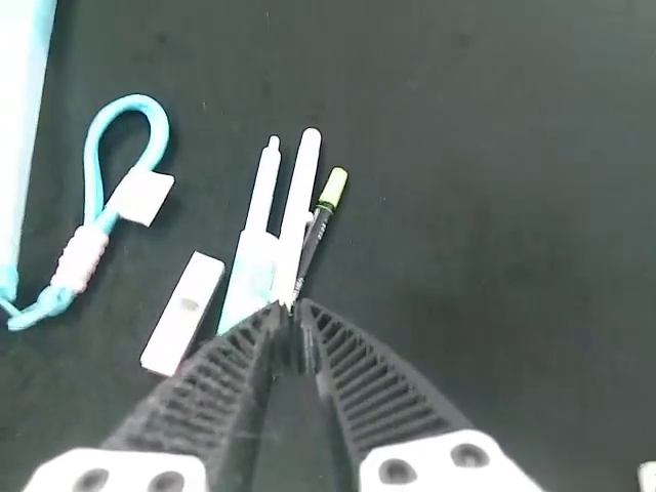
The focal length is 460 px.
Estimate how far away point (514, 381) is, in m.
0.251
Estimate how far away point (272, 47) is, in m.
0.303
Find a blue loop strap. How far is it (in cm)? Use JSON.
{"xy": [53, 301], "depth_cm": 21.9}
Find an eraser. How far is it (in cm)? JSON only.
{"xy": [182, 315], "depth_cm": 22.7}
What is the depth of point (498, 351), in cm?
25.6
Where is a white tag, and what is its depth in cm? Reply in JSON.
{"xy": [137, 199], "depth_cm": 24.2}
